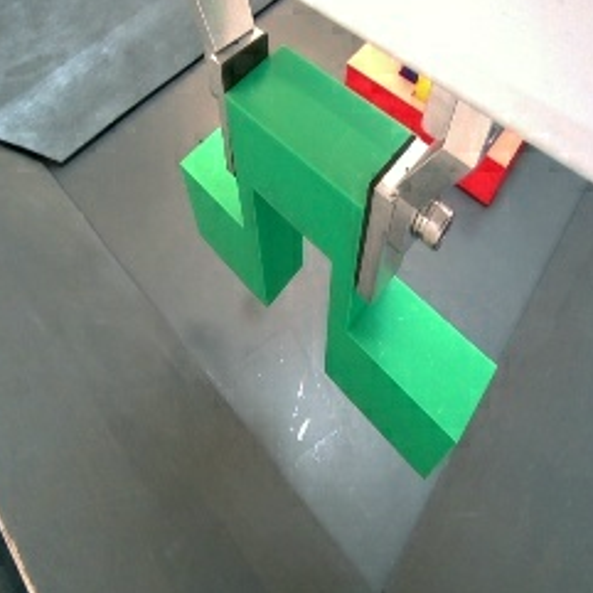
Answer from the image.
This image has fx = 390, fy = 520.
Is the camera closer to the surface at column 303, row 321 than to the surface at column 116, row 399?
No.
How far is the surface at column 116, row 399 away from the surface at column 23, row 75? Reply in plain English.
About 0.402 m apart.
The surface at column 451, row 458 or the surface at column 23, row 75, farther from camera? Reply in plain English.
Probably the surface at column 23, row 75.
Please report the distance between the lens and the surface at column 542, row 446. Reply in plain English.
Maybe 0.314 m.
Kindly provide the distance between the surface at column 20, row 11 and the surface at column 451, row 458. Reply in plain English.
Just about 0.657 m.
